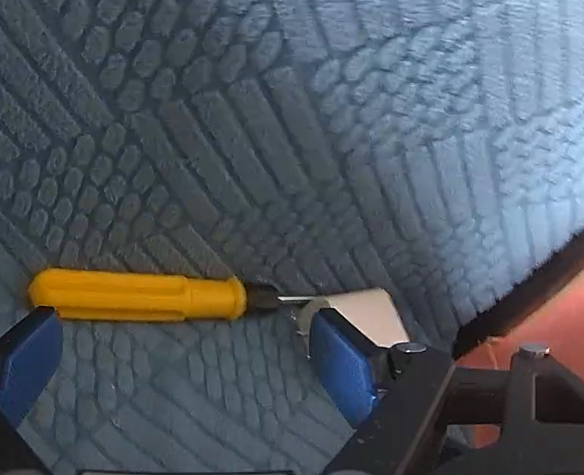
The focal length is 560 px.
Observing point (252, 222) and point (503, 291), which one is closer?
point (252, 222)

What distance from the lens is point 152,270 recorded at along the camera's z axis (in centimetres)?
23.1

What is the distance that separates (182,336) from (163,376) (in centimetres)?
2.1

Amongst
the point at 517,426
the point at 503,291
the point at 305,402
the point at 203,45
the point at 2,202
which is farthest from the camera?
the point at 503,291

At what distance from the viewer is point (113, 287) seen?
212mm

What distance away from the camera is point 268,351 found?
25.8 centimetres

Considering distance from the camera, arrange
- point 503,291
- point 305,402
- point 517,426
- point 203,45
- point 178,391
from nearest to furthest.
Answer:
point 517,426 < point 203,45 < point 178,391 < point 305,402 < point 503,291

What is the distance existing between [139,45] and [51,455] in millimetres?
144

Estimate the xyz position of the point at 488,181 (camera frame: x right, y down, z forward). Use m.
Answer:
(0.087, -0.023, 0.234)

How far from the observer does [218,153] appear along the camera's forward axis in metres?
0.19

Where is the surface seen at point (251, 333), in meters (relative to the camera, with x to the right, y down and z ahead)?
(-0.018, 0.045, 0.258)

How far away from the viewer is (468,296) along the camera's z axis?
0.30m

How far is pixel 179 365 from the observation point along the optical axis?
0.23 meters

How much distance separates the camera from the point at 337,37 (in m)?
0.16

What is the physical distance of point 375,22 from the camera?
16.2 centimetres

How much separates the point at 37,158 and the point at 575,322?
0.27 m

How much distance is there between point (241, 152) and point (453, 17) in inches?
3.37

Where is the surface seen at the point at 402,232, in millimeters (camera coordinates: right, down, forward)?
(50, -2, 251)

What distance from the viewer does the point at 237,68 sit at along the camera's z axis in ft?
0.53

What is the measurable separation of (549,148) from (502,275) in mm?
90

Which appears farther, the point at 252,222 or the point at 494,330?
the point at 494,330

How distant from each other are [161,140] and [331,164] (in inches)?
2.54

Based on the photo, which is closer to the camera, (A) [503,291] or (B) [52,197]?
(B) [52,197]
